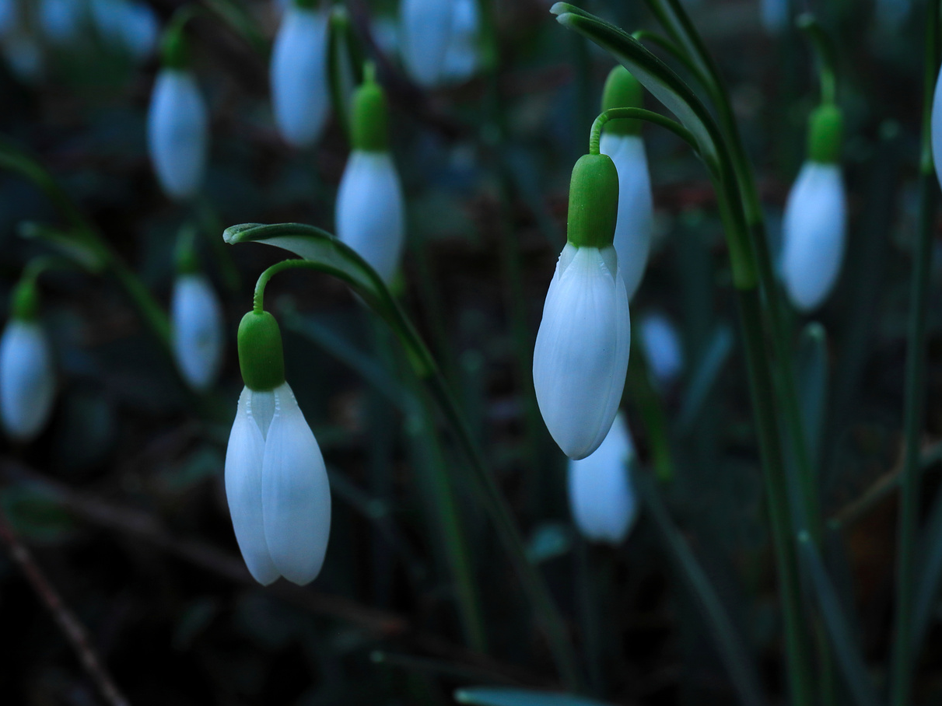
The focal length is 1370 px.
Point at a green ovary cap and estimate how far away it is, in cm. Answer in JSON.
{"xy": [593, 201], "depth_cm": 12.8}
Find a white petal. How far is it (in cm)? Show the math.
Location: (582, 348)
Edge pixels: (574, 459), (590, 247)
Apparent size = sqrt((590 - 574)^2 + (459 - 247)^2) = 213 px
Actual size ≈ 2.0 cm
Distance = focal length * actual size / apparent size = 1370 * 2.0 / 213 = 12.9 cm
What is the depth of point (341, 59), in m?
0.19
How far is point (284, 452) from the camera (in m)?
0.14
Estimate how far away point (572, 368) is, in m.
0.13
